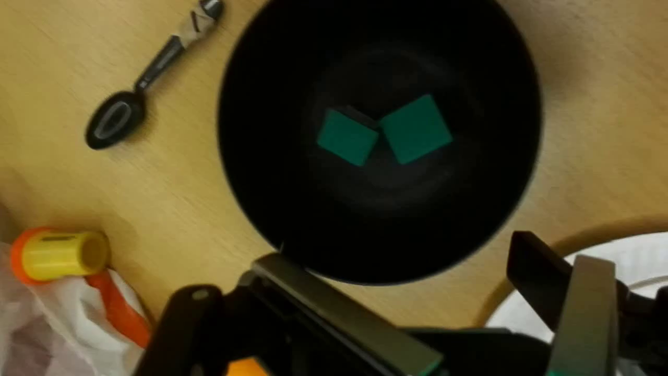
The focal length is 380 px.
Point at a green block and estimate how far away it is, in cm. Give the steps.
Pixel: (347, 137)
Endpoints: (322, 125), (370, 151)
Size in the image = √((370 - 322)² + (151 - 125)²) = 55 px
Actual size ≈ 3.3 cm
Depth = focal length × actual size / size in the image = 380 × 3.3 / 55 = 22.8 cm
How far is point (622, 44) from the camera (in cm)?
21.6
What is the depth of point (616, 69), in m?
0.220
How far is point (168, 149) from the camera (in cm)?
31.0
